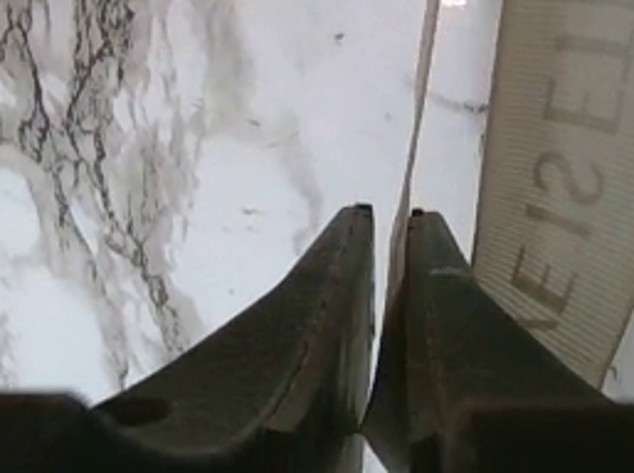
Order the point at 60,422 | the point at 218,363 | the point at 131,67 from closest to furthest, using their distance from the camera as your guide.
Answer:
the point at 60,422, the point at 218,363, the point at 131,67

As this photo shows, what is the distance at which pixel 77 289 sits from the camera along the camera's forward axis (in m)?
0.274

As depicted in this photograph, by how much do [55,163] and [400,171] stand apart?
0.099 m

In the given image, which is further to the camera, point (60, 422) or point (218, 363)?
point (218, 363)

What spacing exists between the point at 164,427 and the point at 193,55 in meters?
0.143

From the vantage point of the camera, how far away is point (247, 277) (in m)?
0.236

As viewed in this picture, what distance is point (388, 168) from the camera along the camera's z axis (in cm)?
19.6

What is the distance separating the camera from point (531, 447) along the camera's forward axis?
1.33 inches

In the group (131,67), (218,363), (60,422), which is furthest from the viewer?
(131,67)

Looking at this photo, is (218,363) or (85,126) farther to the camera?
(85,126)

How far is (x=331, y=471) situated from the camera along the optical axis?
0.345 ft

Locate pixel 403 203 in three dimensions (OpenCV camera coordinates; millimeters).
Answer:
(18, -7, 197)

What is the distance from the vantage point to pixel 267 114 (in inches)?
8.07

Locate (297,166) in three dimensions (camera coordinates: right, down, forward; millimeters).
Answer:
(-4, -15, 209)

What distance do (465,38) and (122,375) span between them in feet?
0.517

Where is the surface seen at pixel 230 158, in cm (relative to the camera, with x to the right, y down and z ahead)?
(-1.9, -1.8, 21.8)

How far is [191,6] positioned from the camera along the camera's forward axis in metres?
0.200

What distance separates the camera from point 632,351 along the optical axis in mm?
190

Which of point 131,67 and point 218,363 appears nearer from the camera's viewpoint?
point 218,363

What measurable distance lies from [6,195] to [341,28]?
0.407 feet

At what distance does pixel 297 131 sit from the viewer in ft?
0.668

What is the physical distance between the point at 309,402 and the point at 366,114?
114 mm
